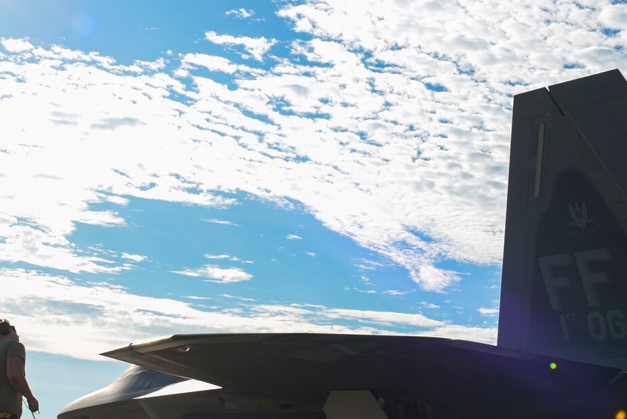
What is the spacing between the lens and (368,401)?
1059cm

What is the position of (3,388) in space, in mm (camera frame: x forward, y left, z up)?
(6988, 2372, -1371)

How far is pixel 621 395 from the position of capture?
8.70 m

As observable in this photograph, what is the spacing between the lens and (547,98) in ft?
33.8

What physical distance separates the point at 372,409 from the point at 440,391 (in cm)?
95

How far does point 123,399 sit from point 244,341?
23.1 feet

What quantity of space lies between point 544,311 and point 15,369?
5.96m

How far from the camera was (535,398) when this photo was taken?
31.4 ft

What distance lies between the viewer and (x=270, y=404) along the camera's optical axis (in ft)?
40.5

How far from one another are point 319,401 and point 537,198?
3822mm

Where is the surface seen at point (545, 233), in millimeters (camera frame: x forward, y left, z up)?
(10241, -2659, -282)

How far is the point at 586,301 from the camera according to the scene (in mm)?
9867

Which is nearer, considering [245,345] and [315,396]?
[245,345]

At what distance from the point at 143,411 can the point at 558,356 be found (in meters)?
8.10

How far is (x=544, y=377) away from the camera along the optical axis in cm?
925

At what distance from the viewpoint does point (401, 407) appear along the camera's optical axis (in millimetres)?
10590

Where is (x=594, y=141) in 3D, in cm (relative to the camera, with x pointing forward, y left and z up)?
(981, -309, 74)

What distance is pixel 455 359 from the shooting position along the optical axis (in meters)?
9.09

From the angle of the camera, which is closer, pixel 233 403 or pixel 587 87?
pixel 587 87

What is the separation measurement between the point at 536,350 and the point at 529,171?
2.06 metres
